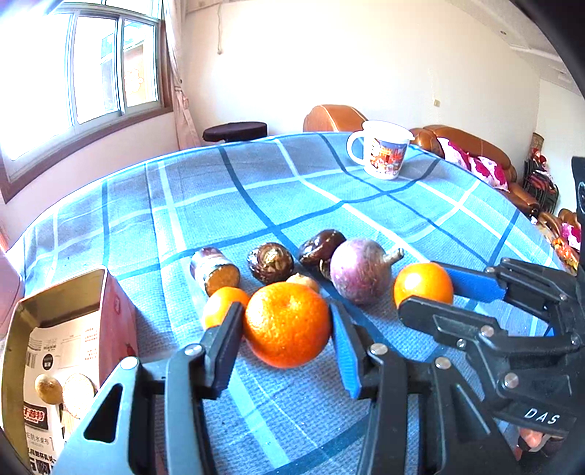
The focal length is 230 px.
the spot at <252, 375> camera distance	13 cm.
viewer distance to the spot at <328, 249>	18 cm.
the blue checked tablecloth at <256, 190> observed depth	32 cm.
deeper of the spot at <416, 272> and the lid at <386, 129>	The lid at <386, 129>.
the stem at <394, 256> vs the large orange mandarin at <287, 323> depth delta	5 cm.
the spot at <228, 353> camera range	8 cm.
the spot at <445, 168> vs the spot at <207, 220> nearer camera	The spot at <207, 220>.
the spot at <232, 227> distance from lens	25 cm.
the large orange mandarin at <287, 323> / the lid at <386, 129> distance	42 cm.
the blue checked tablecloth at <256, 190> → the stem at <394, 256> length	23 cm.
